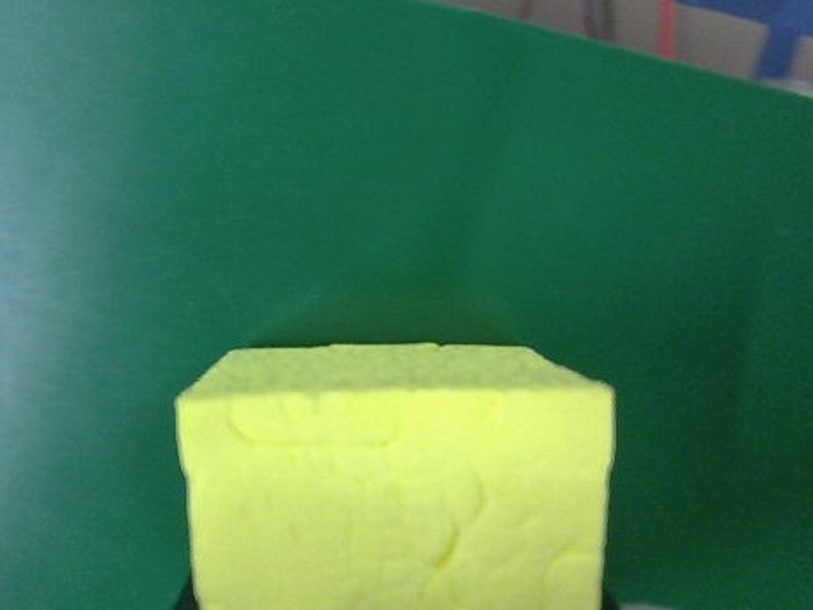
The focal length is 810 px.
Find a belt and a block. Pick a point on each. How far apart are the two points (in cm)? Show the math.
Belt: pixel (107, 199), depth ~ 16.8 cm
Block: pixel (402, 507), depth ~ 11.6 cm
Gap across the image ~ 7.4 cm
Depth gap = 16.8 - 11.6 = 5.2 cm
Distance = sqrt(gap across the image**2 + depth gap**2) = sqrt(7.4**2 + 5.2**2) = 9.0 cm
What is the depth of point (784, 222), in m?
0.160
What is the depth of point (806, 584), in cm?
16.6
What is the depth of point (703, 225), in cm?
16.1
